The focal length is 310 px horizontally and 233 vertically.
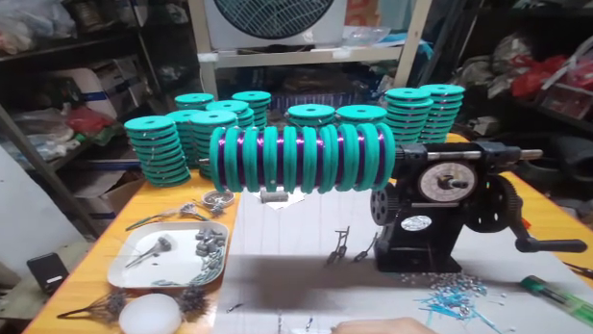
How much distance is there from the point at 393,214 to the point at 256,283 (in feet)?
0.568

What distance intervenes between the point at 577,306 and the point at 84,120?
1420mm

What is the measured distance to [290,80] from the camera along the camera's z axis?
104.9 centimetres

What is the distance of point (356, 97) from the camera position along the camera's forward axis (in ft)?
3.459

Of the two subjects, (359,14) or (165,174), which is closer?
(165,174)

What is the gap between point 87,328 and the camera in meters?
0.262

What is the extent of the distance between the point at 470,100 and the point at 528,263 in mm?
1835

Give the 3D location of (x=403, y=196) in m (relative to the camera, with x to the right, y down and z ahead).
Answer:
(0.103, 0.041, 0.311)

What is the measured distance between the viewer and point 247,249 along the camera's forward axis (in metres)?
0.419

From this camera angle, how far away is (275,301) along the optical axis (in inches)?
11.41

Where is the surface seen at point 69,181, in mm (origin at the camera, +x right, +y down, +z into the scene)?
(-970, 78, 1206)

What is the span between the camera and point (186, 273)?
336 millimetres

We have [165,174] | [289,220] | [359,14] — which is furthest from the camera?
[359,14]

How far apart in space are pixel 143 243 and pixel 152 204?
12.2 cm

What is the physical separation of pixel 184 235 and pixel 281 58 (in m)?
0.578

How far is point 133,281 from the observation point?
31.7cm

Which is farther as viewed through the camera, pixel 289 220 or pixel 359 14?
pixel 359 14

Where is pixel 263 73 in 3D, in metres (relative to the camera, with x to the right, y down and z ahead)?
(-0.115, -0.398, 1.080)

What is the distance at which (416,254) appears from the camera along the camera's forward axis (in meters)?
0.347

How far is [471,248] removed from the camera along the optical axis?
1.273 feet

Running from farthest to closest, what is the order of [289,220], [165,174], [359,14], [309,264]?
1. [359,14]
2. [165,174]
3. [289,220]
4. [309,264]

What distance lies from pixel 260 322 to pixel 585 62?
162.4 cm
